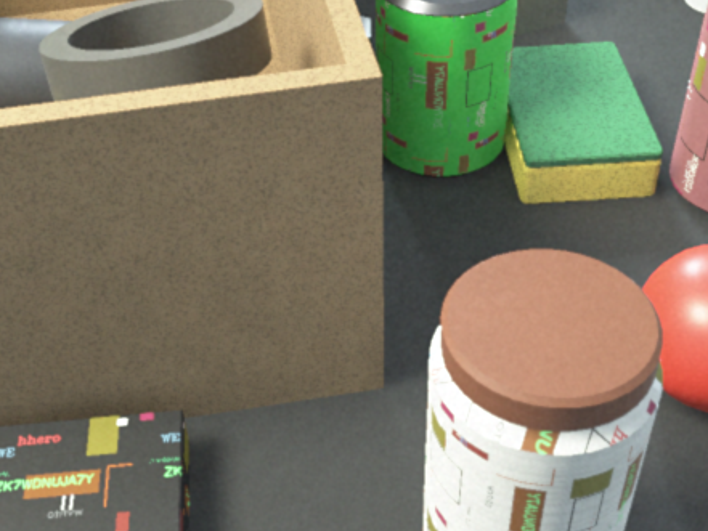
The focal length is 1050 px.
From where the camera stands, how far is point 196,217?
0.400m

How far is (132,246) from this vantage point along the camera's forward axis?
404 mm

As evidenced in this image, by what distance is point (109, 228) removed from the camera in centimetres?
39.6

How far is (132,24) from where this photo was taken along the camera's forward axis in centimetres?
50.2

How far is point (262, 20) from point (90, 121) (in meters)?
0.125

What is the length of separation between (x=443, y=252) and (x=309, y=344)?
0.124 metres

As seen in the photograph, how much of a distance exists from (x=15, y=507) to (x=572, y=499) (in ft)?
0.732

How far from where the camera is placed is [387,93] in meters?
0.578

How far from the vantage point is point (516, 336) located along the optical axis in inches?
12.45

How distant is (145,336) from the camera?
17.26 inches

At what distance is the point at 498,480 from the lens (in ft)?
1.064

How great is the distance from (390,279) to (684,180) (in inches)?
6.61

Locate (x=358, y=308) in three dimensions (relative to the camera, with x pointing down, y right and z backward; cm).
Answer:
(1.9, 0.2, -45.0)

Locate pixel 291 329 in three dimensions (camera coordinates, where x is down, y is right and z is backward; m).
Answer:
(0.028, -0.027, -0.452)
